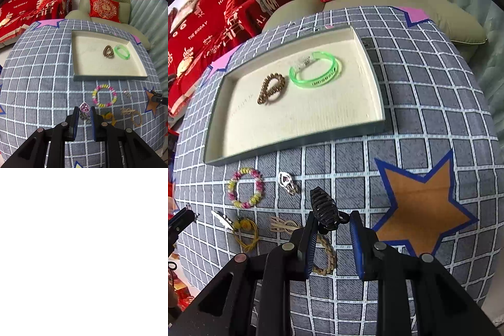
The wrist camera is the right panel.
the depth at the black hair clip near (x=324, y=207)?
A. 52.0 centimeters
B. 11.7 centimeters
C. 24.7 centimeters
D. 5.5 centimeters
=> B. 11.7 centimeters
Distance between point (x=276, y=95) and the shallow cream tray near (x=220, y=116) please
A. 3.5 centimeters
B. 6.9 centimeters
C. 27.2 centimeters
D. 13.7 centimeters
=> D. 13.7 centimeters
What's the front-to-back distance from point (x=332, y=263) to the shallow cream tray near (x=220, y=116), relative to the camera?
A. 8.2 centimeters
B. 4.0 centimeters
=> A. 8.2 centimeters
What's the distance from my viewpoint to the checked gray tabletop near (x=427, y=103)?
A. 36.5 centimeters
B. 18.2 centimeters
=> B. 18.2 centimeters
